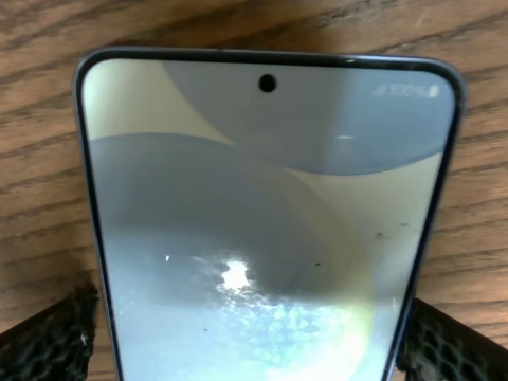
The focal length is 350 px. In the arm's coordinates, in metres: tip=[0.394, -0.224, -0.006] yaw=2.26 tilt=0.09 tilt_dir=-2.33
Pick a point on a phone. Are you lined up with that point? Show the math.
Phone: pixel (266, 155)
Going straight down, the gripper lands at: (243, 312)
Error right in the picture ≈ 0.005 m
Error up in the picture ≈ 0.047 m
Picture right, in the arm's axes = (cos(yaw), sin(yaw)) = (cos(2.26), sin(2.26)) = (-0.636, 0.772)
Picture up, in the arm's axes = (-sin(yaw), cos(yaw)) = (-0.772, -0.636)
Move = error right × picture right + error up × picture up = 0.005 × (-0.636, 0.772) + 0.047 × (-0.772, -0.636) = (-0.039, -0.026) m
Goal = tip + move = (0.394, -0.224) + (-0.039, -0.026) = (0.355, -0.250) m
Distance to move = √((-0.039)² + (-0.026)²) = 0.047 m
Lined up (within 0.02 m)? 0.047 ≥ 0.02, so no
